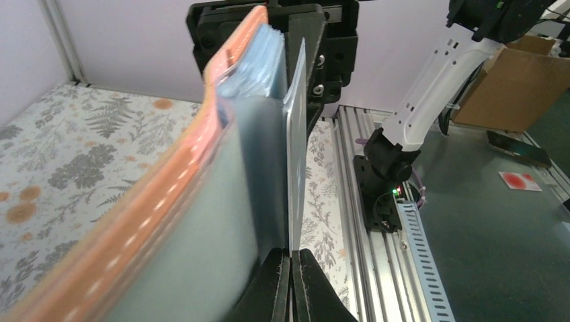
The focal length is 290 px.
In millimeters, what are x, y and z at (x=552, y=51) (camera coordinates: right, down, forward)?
(676, -276, 733)

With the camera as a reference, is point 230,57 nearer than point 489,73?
Yes

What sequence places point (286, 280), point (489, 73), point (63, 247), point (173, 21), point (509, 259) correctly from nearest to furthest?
point (286, 280) < point (63, 247) < point (509, 259) < point (173, 21) < point (489, 73)

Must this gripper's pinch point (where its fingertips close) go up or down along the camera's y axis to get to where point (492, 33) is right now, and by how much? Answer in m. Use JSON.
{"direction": "up", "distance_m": 0.195}

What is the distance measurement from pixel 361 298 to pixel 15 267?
1.680 feet

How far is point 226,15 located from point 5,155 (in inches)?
25.00

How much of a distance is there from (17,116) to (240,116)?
31.36 inches

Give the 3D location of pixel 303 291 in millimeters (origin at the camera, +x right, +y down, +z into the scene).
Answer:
(4, 30, 66)

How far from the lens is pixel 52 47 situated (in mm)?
699

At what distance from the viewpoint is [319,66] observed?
16.5 centimetres

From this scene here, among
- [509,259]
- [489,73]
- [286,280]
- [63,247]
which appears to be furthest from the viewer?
[489,73]

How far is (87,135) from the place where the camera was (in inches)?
24.22

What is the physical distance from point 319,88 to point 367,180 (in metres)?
0.45

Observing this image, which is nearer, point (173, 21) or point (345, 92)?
point (173, 21)

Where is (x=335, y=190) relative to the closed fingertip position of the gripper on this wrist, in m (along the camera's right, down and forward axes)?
(0.102, 0.028, 0.514)

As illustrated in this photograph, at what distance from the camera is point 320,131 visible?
2.445 ft

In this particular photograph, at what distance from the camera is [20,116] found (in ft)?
2.05

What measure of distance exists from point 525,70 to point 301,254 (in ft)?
3.03

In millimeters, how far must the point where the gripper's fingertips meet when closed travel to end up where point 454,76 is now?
426

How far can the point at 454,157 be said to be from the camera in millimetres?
741

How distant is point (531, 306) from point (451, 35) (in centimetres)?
46.4

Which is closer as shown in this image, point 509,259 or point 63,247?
point 63,247

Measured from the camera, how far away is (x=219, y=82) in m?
0.07

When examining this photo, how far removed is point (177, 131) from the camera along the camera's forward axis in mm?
667

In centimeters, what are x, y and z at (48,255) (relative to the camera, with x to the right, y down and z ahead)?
(-35.5, 14.3, 42.9)

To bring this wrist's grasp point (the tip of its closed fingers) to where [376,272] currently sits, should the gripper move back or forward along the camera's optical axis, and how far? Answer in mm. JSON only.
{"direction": "forward", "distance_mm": 395}

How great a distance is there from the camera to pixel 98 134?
623mm
